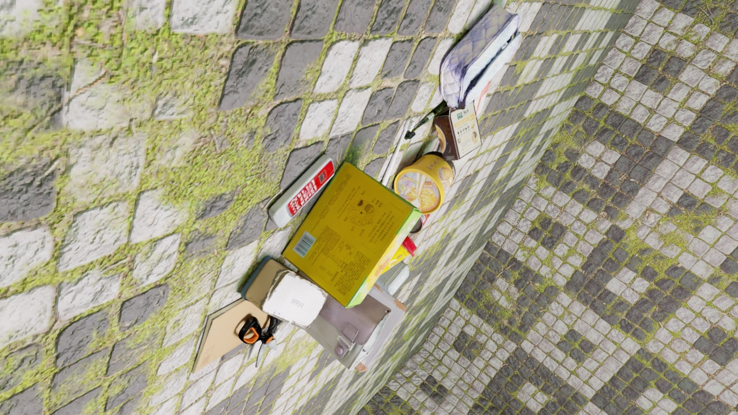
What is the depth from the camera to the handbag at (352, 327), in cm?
107.2
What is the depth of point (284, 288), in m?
0.915
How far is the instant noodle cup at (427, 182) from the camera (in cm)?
121.1
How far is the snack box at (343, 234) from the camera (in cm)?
94.0
